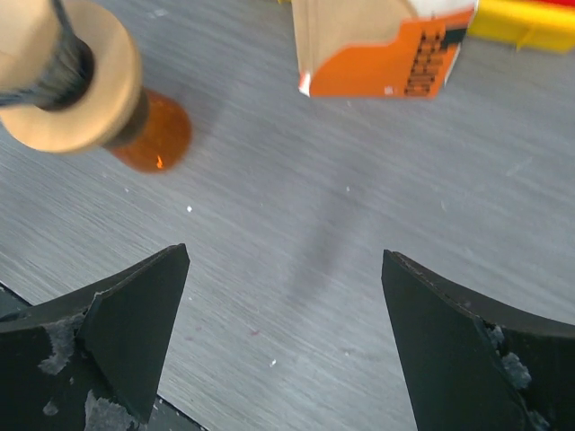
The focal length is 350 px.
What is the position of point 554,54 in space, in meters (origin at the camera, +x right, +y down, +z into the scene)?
(0.263, -0.159, 0.345)

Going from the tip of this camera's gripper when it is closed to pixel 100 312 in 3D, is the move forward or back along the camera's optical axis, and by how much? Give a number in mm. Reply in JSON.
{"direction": "back", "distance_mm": 66}

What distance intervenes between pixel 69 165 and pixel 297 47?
300 mm

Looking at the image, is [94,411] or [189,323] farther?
[189,323]

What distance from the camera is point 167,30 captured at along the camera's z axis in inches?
16.27

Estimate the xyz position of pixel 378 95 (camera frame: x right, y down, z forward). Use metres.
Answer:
(0.093, -0.124, 0.364)

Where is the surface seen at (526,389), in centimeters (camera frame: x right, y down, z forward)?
(4.2, 3.1, 6.1)

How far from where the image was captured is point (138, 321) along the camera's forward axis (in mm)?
104

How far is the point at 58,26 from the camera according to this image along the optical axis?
19.9cm

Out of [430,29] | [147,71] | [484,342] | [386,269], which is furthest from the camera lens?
[147,71]

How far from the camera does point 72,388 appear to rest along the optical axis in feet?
0.239

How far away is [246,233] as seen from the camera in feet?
1.234

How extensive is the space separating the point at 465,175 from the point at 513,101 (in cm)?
8.9

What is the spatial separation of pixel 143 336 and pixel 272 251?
263 millimetres

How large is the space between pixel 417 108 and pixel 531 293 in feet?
0.690

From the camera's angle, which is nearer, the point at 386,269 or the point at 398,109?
the point at 386,269

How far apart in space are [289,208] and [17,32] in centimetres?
25.3

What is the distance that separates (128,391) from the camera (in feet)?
0.323

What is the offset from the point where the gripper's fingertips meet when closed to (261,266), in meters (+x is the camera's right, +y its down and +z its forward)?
(-0.026, 0.036, 0.221)

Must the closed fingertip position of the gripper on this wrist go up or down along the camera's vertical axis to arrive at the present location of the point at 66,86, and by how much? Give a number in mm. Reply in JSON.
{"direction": "up", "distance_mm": 106}

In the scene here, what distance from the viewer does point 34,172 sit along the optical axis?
0.424 meters

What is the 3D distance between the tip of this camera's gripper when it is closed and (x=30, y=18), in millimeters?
187

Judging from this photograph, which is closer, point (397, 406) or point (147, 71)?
point (397, 406)

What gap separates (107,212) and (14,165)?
0.143 m

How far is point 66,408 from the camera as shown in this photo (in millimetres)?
73

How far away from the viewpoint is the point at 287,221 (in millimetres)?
371

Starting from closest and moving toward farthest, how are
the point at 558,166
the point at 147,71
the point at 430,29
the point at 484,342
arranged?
1. the point at 484,342
2. the point at 430,29
3. the point at 558,166
4. the point at 147,71
